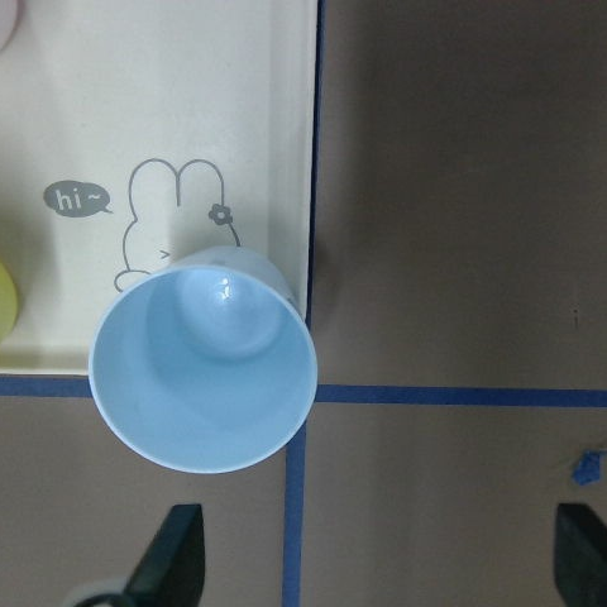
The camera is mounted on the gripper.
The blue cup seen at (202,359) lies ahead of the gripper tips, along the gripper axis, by 0.116 m.
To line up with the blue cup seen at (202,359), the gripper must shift left.
